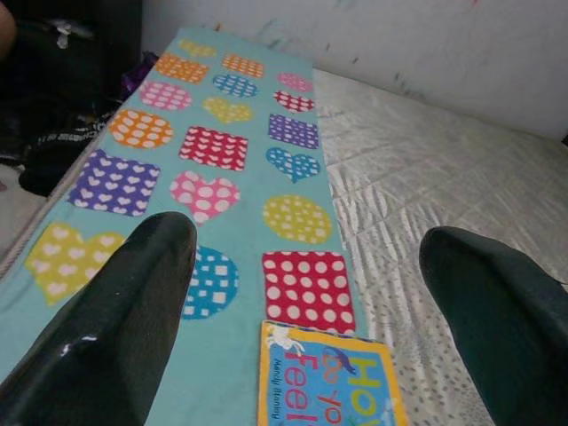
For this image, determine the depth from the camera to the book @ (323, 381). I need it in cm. 43.6 centimetres
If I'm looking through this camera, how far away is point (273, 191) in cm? 71.2 centimetres
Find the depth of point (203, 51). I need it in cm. 111.9 centimetres
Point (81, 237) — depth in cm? 50.0 centimetres
